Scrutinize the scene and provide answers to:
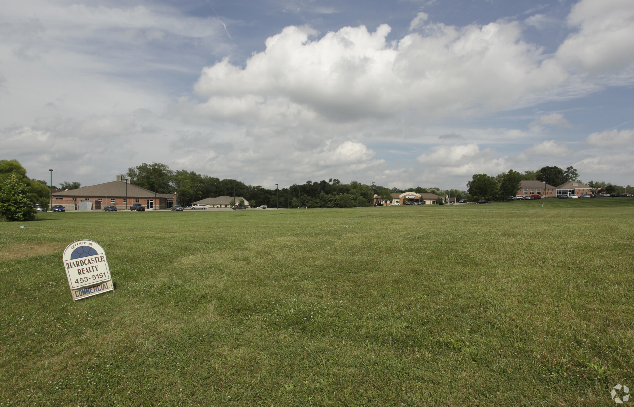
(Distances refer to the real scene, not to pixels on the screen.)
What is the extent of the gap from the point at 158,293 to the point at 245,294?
2323mm

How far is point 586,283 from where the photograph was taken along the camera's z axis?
6.84 meters

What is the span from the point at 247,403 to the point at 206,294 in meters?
4.08

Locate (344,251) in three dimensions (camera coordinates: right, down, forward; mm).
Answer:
(1029, 1816, 11523)

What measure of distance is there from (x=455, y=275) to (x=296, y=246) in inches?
256

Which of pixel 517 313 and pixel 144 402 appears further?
pixel 517 313

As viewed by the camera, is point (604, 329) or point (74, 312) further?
point (74, 312)

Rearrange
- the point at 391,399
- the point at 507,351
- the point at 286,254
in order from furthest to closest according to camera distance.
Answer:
the point at 286,254 → the point at 507,351 → the point at 391,399

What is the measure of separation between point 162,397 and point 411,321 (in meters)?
4.42

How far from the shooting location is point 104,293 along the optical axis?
783 cm

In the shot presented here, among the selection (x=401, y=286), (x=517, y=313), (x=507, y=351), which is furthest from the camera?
(x=401, y=286)

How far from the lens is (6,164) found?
47844 mm

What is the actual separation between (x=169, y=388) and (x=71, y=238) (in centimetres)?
1265

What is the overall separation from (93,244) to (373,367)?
7.63 meters

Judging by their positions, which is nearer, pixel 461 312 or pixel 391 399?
pixel 391 399

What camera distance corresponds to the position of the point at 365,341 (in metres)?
5.48

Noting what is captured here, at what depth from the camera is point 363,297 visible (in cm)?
727

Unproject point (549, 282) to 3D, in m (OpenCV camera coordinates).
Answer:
(5.43, 1.84, 7.10)

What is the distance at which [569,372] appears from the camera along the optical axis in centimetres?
429

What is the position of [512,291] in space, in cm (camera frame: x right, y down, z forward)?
(439, 198, 680)

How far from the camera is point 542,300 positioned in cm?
625

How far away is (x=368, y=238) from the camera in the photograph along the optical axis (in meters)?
13.8

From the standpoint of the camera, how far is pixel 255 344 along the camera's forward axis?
552 centimetres
